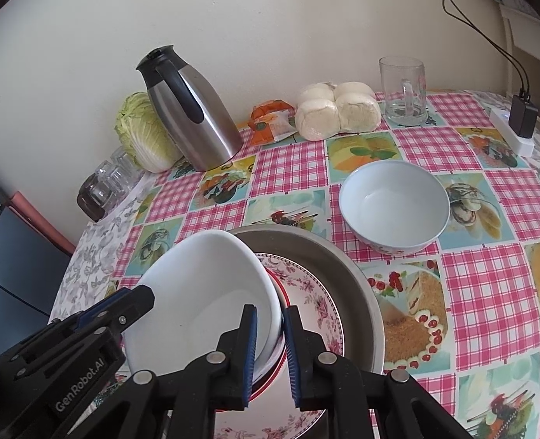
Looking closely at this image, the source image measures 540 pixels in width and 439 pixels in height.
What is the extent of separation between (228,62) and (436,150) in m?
0.485

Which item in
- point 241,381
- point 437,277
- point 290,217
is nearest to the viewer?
point 241,381

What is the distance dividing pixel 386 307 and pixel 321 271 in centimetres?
8.0

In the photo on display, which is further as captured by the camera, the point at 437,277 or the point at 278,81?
the point at 278,81

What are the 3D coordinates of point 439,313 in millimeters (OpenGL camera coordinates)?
(164, -84, -174)

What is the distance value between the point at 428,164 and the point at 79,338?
40.7 cm

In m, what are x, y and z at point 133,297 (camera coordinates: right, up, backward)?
(-0.089, -0.048, -0.131)

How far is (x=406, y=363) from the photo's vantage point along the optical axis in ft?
0.519

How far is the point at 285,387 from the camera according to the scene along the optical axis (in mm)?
159

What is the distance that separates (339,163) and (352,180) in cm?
10.6

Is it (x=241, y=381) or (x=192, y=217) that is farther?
(x=192, y=217)

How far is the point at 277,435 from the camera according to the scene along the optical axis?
121 millimetres

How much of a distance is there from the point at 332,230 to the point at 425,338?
0.533 feet

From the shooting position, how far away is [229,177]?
0.433m

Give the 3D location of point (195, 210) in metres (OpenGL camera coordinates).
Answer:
(-0.131, 0.018, -0.410)

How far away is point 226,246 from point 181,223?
28.6 cm

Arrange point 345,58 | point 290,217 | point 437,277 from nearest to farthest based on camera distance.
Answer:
point 437,277 → point 290,217 → point 345,58

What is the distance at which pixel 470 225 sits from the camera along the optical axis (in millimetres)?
209

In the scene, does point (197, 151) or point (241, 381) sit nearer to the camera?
point (241, 381)

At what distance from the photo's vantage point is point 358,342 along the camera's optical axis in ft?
0.474

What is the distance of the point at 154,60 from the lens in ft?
1.047

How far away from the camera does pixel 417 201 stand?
0.734ft

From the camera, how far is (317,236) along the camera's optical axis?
0.214 metres
